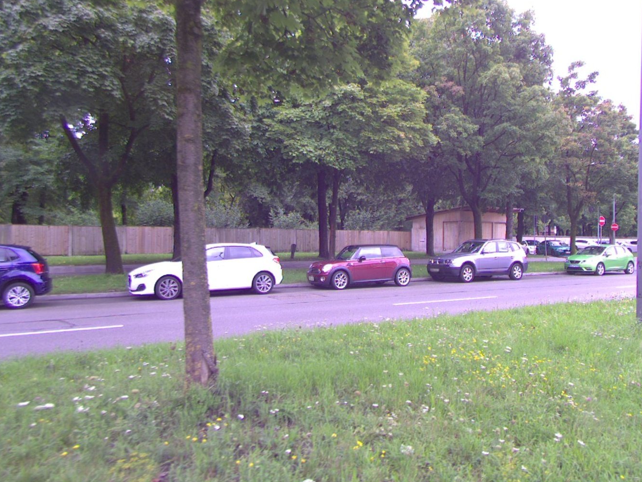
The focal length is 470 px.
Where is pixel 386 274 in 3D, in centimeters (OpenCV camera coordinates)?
(226, 110, 1608)

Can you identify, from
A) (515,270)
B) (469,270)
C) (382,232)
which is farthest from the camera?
(382,232)

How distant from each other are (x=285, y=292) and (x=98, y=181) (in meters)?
7.27

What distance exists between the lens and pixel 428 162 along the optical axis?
84.6 feet

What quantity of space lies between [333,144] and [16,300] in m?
12.1

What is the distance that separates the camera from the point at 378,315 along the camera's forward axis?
8996mm

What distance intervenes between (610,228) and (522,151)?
27647 mm

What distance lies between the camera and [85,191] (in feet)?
71.4

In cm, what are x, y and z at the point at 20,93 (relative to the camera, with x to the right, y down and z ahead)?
(-780, -371, 1280)

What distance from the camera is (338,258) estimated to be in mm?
15266

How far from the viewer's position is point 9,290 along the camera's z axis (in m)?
11.1

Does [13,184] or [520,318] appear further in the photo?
[13,184]

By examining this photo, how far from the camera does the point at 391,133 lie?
16.1m

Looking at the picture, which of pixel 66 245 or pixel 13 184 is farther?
pixel 13 184

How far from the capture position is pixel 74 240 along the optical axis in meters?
30.7

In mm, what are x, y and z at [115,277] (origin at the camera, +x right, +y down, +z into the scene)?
(-6349, 1080, 15142)

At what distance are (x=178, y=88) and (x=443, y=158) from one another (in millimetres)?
21542

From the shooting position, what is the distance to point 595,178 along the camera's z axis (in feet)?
91.6

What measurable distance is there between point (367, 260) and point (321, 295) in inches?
150

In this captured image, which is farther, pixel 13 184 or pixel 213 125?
pixel 13 184

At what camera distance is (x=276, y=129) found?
56.6 ft

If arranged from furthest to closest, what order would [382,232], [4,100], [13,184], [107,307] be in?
[382,232], [13,184], [4,100], [107,307]

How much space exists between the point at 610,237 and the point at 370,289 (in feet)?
121
